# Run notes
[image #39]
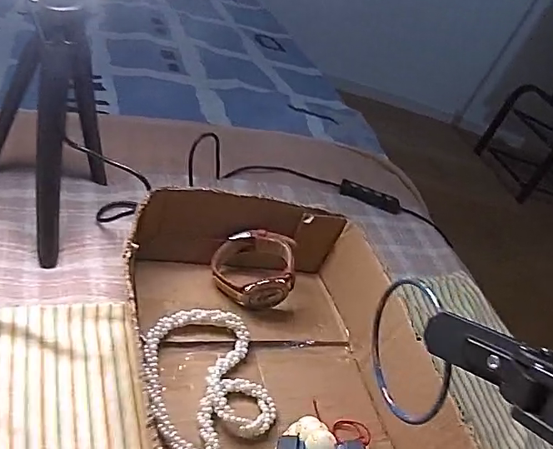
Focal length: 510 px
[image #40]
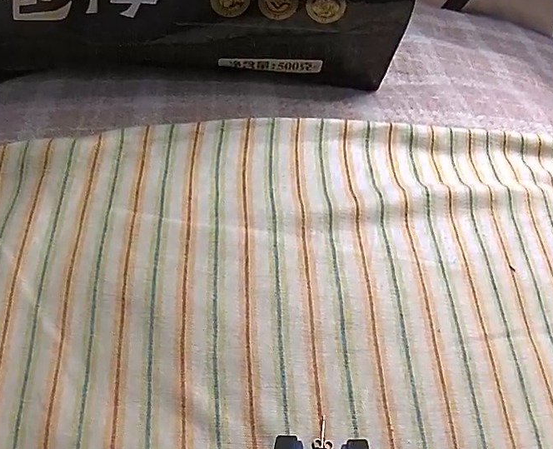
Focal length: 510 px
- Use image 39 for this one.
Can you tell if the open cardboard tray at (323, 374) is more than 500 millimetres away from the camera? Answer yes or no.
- no
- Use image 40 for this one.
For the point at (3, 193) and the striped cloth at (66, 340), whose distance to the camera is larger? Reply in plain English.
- Checking the point at (3, 193) against the striped cloth at (66, 340), the farther from the camera turns out to be the point at (3, 193).
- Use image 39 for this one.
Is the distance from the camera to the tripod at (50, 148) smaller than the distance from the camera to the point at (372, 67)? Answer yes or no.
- yes
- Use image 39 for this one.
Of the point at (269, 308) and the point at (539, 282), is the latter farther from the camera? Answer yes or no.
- yes
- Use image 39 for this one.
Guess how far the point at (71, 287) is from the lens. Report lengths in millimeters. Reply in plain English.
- The z-distance from the camera to the point at (71, 287) is 332 millimetres.
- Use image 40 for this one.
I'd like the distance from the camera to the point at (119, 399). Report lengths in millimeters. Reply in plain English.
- Looking through the camera, the point at (119, 399) is about 124 millimetres away.
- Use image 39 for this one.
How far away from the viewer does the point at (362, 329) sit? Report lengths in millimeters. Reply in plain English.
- The point at (362, 329) sits 365 millimetres from the camera.
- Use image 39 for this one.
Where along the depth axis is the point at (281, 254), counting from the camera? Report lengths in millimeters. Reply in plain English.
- The camera is separated from the point at (281, 254) by 389 millimetres.
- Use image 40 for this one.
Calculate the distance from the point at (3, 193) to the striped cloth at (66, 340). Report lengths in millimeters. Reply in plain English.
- Measured point to point, the point at (3, 193) and the striped cloth at (66, 340) are 67 millimetres apart.
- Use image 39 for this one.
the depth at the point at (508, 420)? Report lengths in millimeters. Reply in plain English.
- From where the picture was taken, the point at (508, 420) is about 368 millimetres away.
